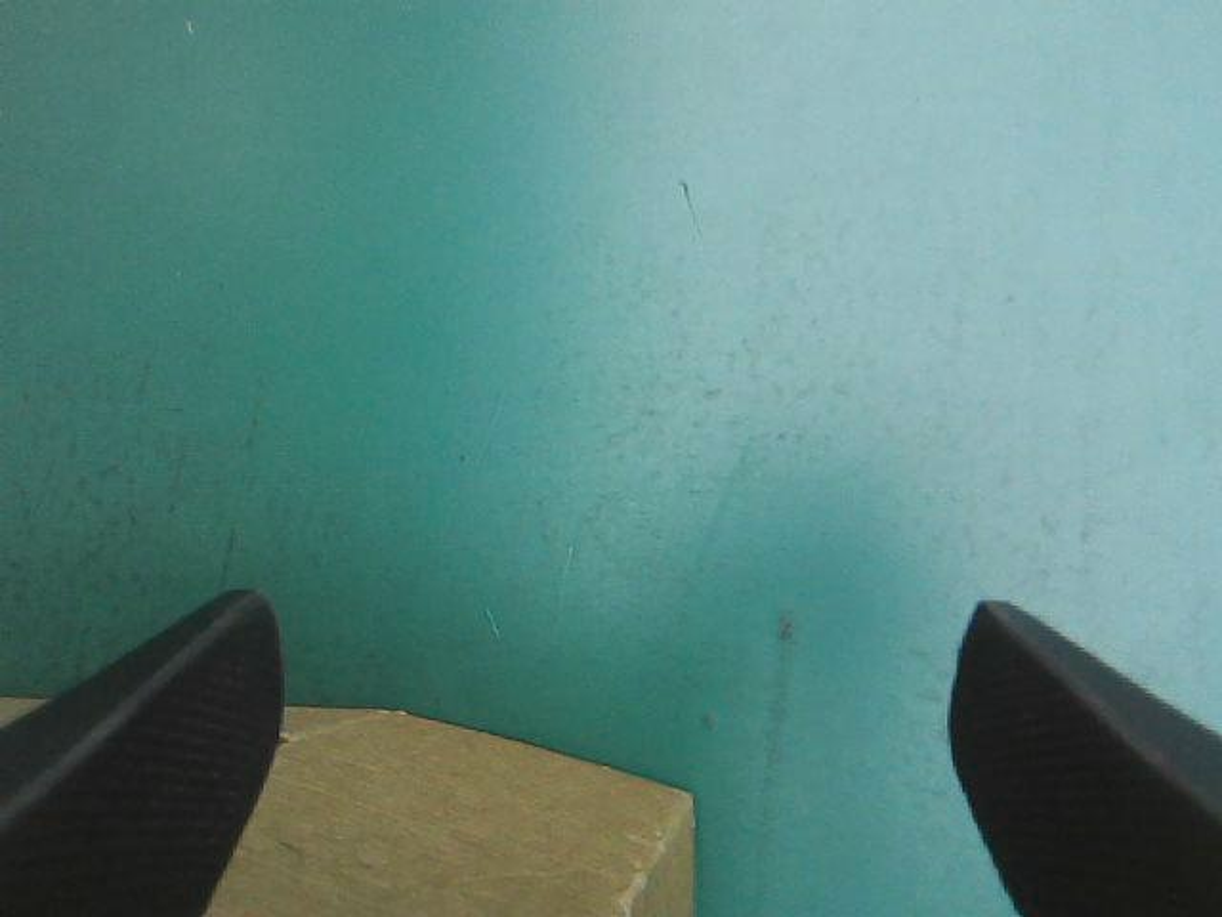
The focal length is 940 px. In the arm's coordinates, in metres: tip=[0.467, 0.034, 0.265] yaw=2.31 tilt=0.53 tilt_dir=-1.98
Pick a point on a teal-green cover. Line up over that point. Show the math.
Teal-green cover: pixel (625, 363)
Spot straight below the gripper: (742, 584)
Offset right in the picture ≈ -0.039 m
Offset up in the picture ≈ 0.070 m
Picture right, in the arm's axes = (cos(yaw), sin(yaw)) = (cos(2.31), sin(2.31)) = (-0.674, 0.739)
Picture up, in the arm's axes = (-sin(yaw), cos(yaw)) = (-0.739, -0.674)
Move = offset right · picture right + offset up · picture up = -0.039 · (-0.674, 0.739) + 0.070 · (-0.739, -0.674) = (-0.025, -0.076) m
Goal = tip + move = (0.467, 0.034) + (-0.025, -0.076) = (0.442, -0.042) m
Length of the move = √((-0.025)² + (-0.076)²) = 0.080 m
Already lined up (within 0.02 m)? 0.080 ≥ 0.02, so no
